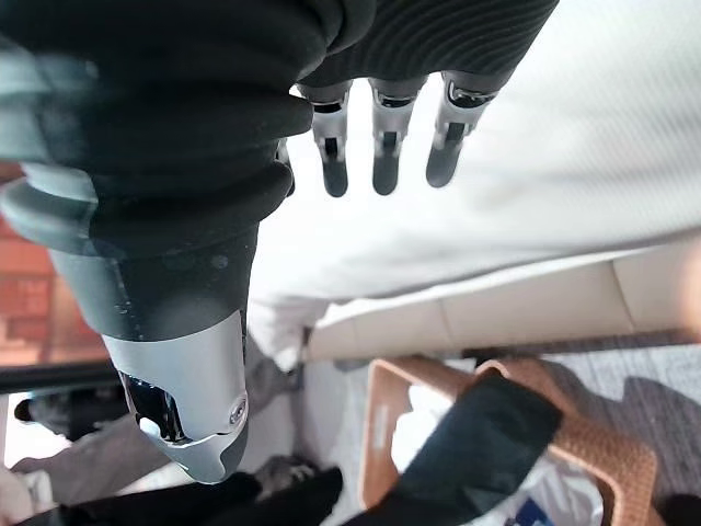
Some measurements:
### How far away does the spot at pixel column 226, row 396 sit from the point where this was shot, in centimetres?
8.2 cm

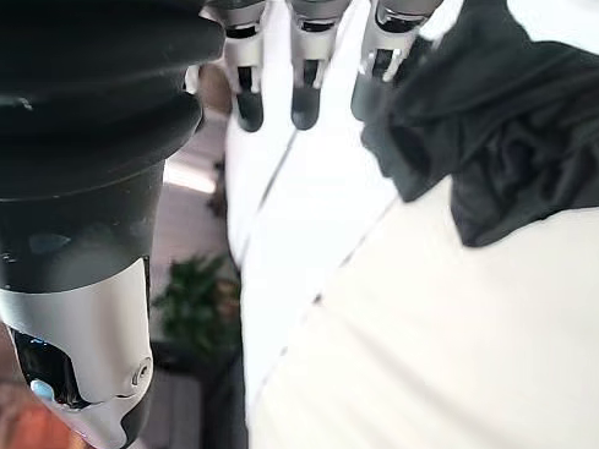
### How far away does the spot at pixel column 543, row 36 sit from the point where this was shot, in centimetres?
33.4 cm

